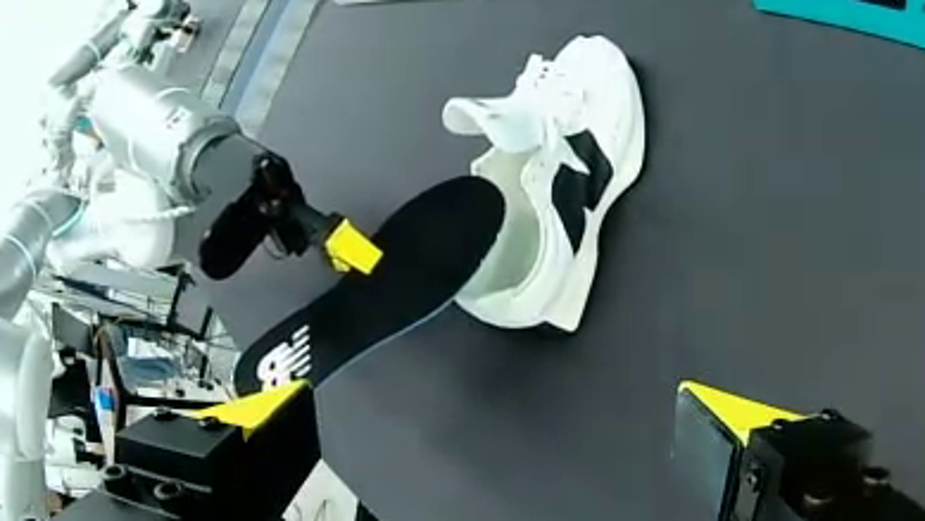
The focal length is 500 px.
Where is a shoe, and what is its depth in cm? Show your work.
Pixel: (564, 134)
Edge pixels: (539, 59), (560, 327)
Apparent span = √((560 − 539)² + (327 − 59)²) = 269 px
True span ≈ 24.6 cm
Depth = focal length × true span / apparent span = 500 × 24.6 / 269 = 45.7 cm
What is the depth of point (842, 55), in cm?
35.5
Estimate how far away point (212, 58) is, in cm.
137.4
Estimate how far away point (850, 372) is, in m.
0.299
